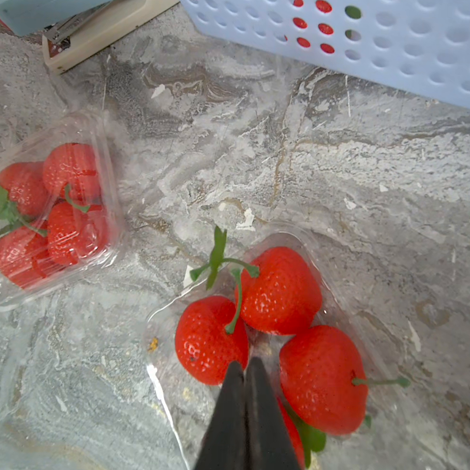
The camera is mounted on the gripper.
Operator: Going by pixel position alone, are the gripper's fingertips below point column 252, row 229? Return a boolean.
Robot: True
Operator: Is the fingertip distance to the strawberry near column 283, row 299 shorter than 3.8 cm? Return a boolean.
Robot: False
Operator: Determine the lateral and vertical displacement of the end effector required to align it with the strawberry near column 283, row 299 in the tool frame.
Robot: 1.6 cm to the right / 2.0 cm down
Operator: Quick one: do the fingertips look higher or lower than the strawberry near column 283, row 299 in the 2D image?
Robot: Lower
